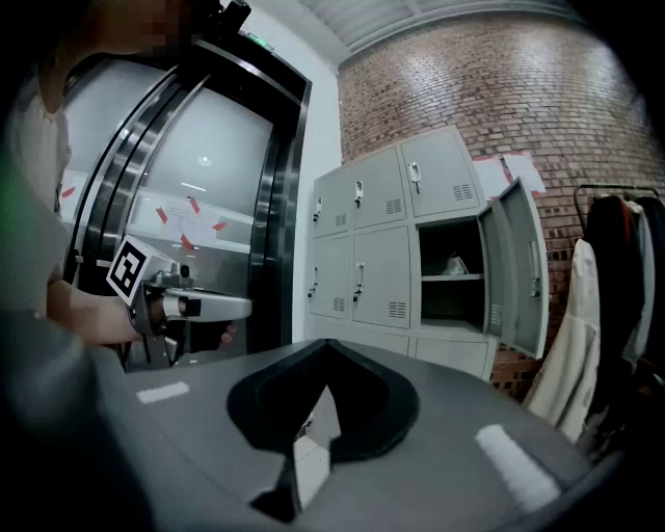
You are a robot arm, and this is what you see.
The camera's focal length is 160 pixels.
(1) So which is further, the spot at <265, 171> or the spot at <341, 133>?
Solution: The spot at <341, 133>.
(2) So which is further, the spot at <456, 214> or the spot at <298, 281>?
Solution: The spot at <298, 281>.
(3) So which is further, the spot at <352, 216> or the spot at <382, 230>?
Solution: The spot at <352, 216>.
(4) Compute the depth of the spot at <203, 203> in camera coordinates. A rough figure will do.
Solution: 69 centimetres.
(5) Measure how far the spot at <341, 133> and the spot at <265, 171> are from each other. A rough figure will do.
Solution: 113 centimetres.
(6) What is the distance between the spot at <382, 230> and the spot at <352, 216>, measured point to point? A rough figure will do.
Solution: 19 centimetres.
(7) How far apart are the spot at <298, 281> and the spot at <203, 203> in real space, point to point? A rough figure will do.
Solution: 71 centimetres.
